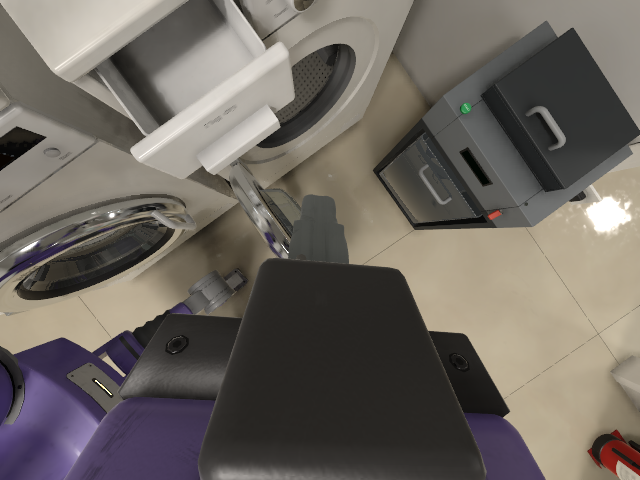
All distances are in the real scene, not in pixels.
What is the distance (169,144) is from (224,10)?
20.9 centimetres

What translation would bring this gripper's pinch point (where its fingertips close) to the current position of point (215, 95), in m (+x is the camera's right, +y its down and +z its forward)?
(-0.115, -0.138, 0.101)

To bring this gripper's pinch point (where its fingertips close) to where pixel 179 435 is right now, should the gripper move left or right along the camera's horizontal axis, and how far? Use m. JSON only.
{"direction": "left", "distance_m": 0.023}

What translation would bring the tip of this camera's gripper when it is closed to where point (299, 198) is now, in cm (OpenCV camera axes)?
(-9.2, -16.6, 92.6)

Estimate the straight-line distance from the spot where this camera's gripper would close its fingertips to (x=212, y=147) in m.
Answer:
0.24

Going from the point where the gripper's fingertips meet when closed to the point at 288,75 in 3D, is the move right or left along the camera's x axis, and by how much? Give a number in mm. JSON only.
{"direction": "left", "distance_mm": 38}

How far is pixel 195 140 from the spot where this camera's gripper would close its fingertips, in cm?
22.5

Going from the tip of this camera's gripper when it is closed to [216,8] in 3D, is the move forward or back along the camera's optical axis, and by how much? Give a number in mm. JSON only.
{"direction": "forward", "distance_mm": 178}

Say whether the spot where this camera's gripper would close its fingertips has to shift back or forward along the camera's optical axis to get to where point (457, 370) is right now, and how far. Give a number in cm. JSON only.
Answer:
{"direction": "back", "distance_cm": 11.0}

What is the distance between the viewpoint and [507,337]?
3.743 feet

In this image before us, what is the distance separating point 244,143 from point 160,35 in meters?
0.21

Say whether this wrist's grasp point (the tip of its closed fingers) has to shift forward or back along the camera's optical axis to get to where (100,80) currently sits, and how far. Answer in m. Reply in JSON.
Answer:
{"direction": "forward", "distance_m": 0.117}

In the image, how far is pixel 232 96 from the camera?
0.894 feet

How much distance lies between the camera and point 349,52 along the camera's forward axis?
596 millimetres

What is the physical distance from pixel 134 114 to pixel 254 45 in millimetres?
169

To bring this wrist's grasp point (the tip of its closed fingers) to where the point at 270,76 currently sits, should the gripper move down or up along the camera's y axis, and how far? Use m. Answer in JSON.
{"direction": "up", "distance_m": 0.169}

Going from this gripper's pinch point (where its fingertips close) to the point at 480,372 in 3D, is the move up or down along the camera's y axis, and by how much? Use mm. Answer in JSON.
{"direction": "down", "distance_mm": 55}

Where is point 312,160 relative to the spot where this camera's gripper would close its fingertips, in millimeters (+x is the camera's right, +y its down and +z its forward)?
(-33, -337, 922)

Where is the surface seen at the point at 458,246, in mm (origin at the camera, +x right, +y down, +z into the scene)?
(647, 30, 1121)

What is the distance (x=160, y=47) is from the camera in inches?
13.59
